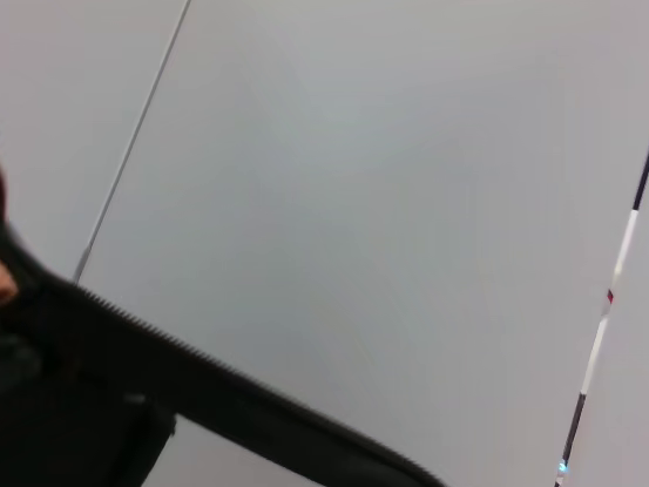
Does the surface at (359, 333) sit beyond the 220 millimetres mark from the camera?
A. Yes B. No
A
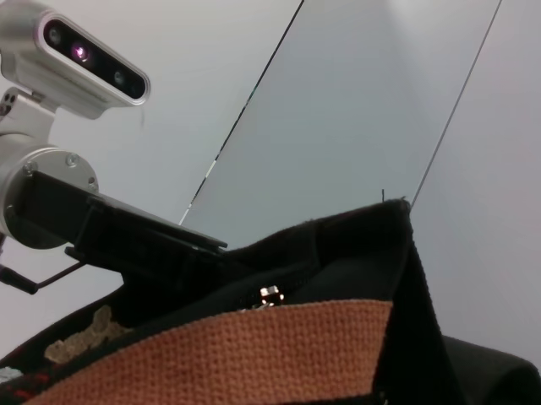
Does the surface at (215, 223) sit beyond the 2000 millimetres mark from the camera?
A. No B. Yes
A
